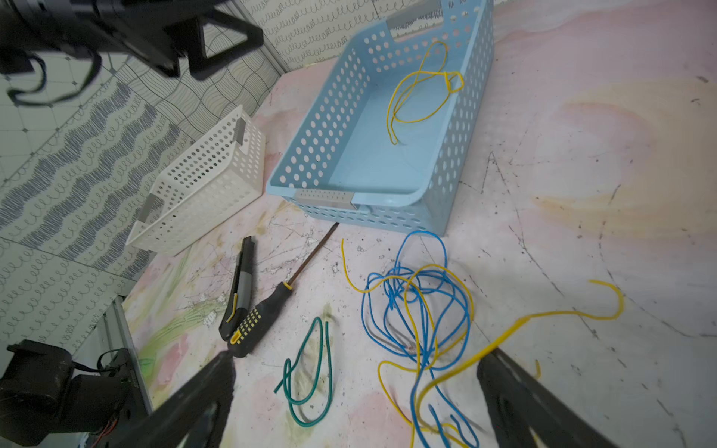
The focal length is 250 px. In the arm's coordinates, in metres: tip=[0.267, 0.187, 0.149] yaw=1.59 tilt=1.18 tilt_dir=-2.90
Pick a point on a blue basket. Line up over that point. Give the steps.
Blue basket: pixel (354, 179)
Going straight down, the gripper lands at: (442, 396)
Gap right in the image ≈ -0.071 m
Gap up in the image ≈ 0.241 m
Image right, in the arm's axes = (cos(yaw), sin(yaw)) = (cos(1.59), sin(1.59)) = (-0.019, 1.000)
Image up, in the arm's axes = (-sin(yaw), cos(yaw)) = (-1.000, -0.019)
Move = gap right × image right + gap up × image up = -0.071 × (-0.019, 1.000) + 0.241 × (-1.000, -0.019) = (-0.240, -0.076) m
Goal = tip + move = (0.267, 0.187) + (-0.240, -0.076) = (0.027, 0.111) m
Length of the move = √((-0.240)² + (-0.076)²) = 0.252 m
Lined up before the move (within 0.02 m)? 0.252 ≥ 0.02, so no
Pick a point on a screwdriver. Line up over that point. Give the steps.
Screwdriver: pixel (255, 325)
Going straight down, the gripper lands at: (442, 396)
Gap right in the image ≈ -0.196 m
Gap up in the image ≈ 0.069 m
Image right, in the arm's axes = (cos(yaw), sin(yaw)) = (cos(1.59), sin(1.59)) = (-0.019, 1.000)
Image up, in the arm's axes = (-sin(yaw), cos(yaw)) = (-1.000, -0.019)
Move = gap right × image right + gap up × image up = -0.196 × (-0.019, 1.000) + 0.069 × (-1.000, -0.019) = (-0.065, -0.197) m
Goal = tip + move = (0.267, 0.187) + (-0.065, -0.197) = (0.202, -0.010) m
Length of the move = √((-0.065)² + (-0.197)²) = 0.207 m
Lined up before the move (within 0.02 m)? 0.207 ≥ 0.02, so no
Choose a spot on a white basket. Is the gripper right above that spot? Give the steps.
White basket: pixel (210, 182)
Going straight down, the gripper lands at: (442, 396)
Gap right in the image ≈ -0.312 m
Gap up in the image ≈ 0.285 m
Image right, in the arm's axes = (cos(yaw), sin(yaw)) = (cos(1.59), sin(1.59)) = (-0.019, 1.000)
Image up, in the arm's axes = (-sin(yaw), cos(yaw)) = (-1.000, -0.019)
Move = gap right × image right + gap up × image up = -0.312 × (-0.019, 1.000) + 0.285 × (-1.000, -0.019) = (-0.279, -0.317) m
Goal = tip + move = (0.267, 0.187) + (-0.279, -0.317) = (-0.012, -0.130) m
Length of the move = √((-0.279)² + (-0.317)²) = 0.422 m
Lined up (within 0.02 m)? 0.422 ≥ 0.02, so no
